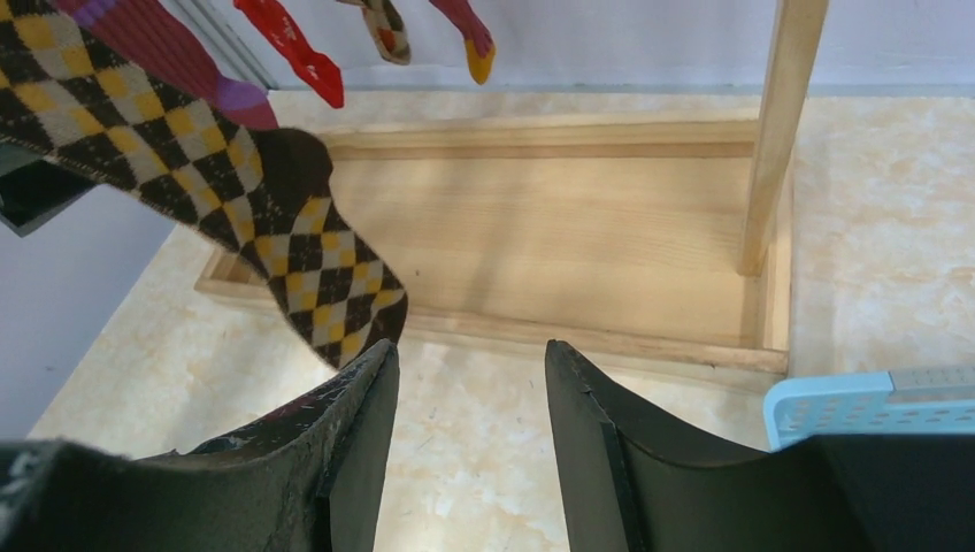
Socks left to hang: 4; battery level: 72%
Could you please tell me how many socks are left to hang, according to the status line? There are 4 socks left to hang.
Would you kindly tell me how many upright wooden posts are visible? There is one upright wooden post.
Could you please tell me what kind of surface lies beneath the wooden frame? A beige, marble-patterned surface.
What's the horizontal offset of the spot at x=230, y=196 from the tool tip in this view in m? 0.131 m to the left
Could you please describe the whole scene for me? Several colourful socks hang at the upper left, including one with a checked pattern in black, yellow and beige, above a shallow wooden base with an upright post. The base rests on a beige marbled surface, with part of a light blue perforated basket at the right. Two dark gripper fingers reach in from the bottom of the view.
